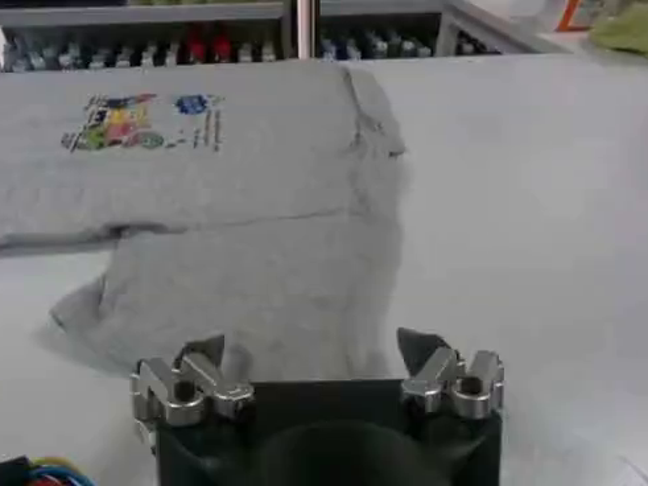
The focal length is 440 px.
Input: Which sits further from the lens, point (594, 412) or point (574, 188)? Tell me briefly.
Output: Point (574, 188), it's more distant.
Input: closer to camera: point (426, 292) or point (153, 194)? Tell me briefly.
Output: Point (426, 292), by the look of it.
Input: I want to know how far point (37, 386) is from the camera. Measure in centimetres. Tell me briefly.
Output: Somewhere near 21.0 centimeters.
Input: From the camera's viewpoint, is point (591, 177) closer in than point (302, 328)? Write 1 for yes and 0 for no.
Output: 0
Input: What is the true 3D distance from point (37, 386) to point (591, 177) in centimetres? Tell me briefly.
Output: The distance is about 43.2 centimeters.
